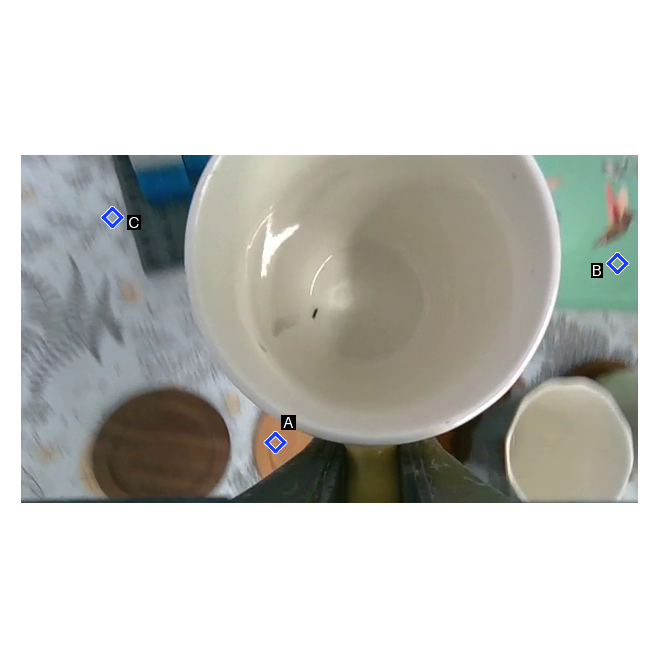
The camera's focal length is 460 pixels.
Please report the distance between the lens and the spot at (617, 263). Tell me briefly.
That's 15.6 inches.
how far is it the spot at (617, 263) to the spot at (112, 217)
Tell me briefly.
Somewhere around 16.7 inches.
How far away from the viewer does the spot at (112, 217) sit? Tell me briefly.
Roughly 14.1 inches.
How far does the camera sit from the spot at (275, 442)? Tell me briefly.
About 13.2 inches from the camera.
